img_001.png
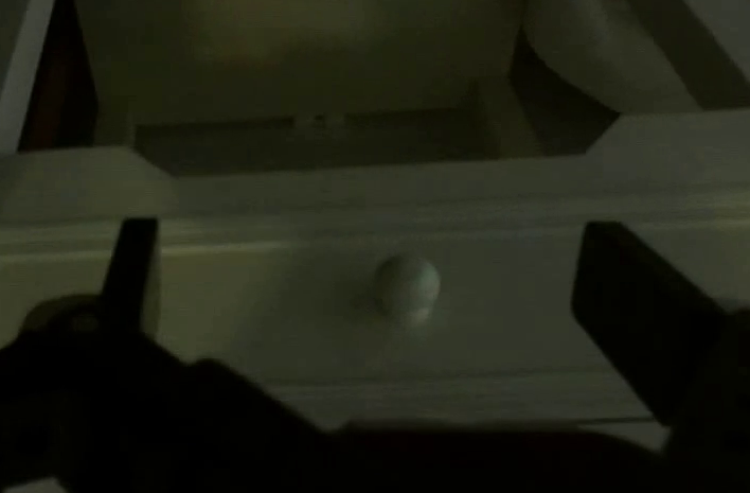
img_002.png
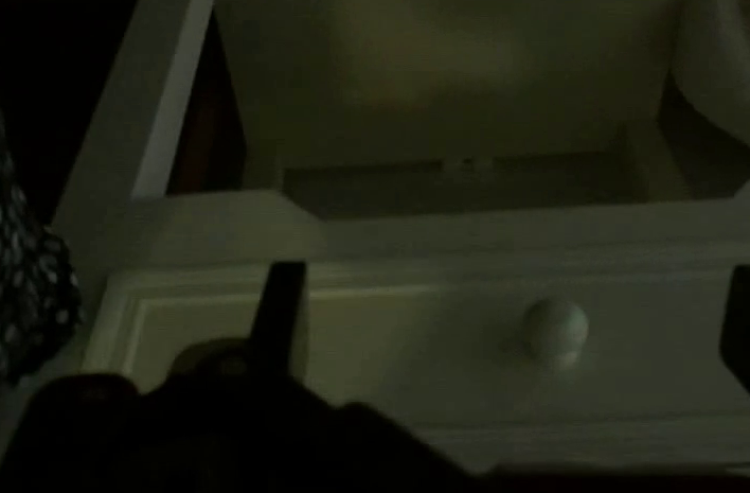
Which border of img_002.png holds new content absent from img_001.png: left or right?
Left
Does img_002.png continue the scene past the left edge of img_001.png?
Yes
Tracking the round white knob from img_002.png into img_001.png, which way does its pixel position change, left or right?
Left
